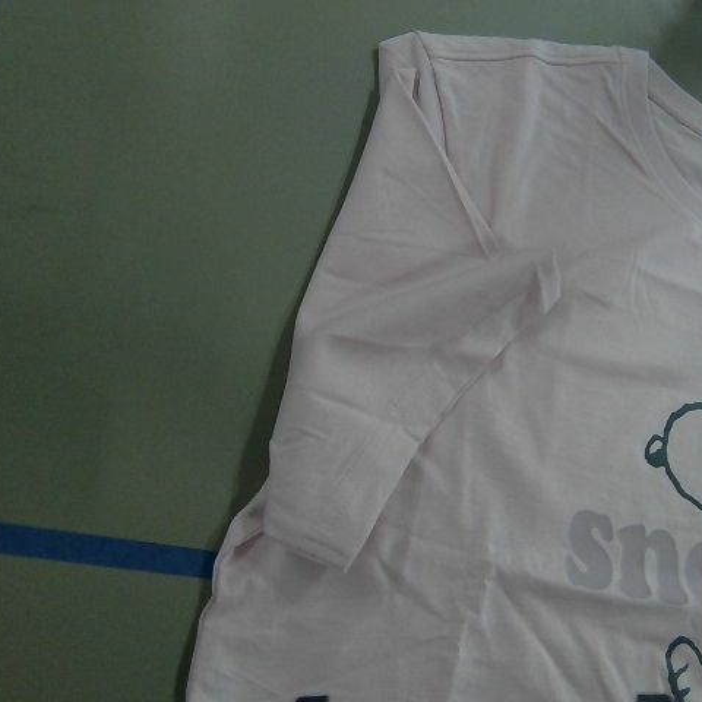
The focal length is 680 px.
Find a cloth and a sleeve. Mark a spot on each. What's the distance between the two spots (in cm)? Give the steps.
Cloth: at (588, 438), depth ≈ 32.5 cm
Sleeve: at (416, 299), depth ≈ 30.8 cm
Offset in the image plane ≈ 10.5 cm
Depth offset = 32.5 - 30.8 = 1.7 cm
Distance = sqrt(offset in the image plane^2 + depth offset^2) = sqrt(10.5^2 + 1.7^2) = 10.6 cm
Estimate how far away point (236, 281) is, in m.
0.279
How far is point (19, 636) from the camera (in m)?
0.222
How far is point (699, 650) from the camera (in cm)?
31.7
